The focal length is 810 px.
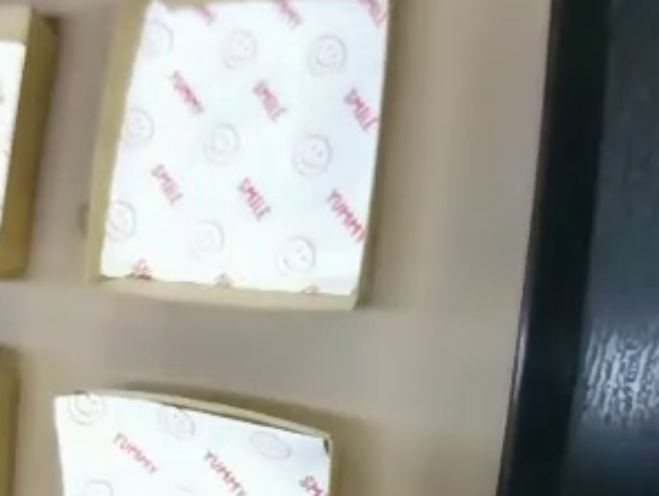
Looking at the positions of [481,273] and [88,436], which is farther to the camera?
[88,436]

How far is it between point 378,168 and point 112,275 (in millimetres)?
135

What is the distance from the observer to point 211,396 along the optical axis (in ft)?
1.169

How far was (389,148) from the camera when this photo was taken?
334 millimetres

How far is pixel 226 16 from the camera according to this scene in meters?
0.369

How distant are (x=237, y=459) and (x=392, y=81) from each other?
0.567 feet

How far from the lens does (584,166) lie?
28.8cm

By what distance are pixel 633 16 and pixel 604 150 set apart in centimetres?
5.6

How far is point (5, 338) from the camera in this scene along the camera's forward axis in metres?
0.413

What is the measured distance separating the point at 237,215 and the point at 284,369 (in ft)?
0.234

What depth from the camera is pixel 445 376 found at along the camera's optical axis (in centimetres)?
31.4

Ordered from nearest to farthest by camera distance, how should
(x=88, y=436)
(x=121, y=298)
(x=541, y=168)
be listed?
(x=541, y=168), (x=88, y=436), (x=121, y=298)

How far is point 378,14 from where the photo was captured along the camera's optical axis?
13.34 inches

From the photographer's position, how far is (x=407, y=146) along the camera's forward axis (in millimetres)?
331

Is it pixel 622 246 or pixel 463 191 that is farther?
pixel 463 191

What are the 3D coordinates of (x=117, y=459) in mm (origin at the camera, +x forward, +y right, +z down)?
(349, -97, 94)

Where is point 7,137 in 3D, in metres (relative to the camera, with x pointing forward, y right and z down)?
(0.390, -0.163, -0.060)

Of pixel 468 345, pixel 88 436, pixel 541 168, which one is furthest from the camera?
pixel 88 436

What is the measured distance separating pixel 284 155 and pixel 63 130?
13.3 centimetres

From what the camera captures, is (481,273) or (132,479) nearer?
(481,273)

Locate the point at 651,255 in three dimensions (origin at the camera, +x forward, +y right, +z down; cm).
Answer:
(28.1, 11.7, 0.0)

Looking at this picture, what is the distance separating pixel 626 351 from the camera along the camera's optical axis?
0.922 feet

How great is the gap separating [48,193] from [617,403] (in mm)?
296
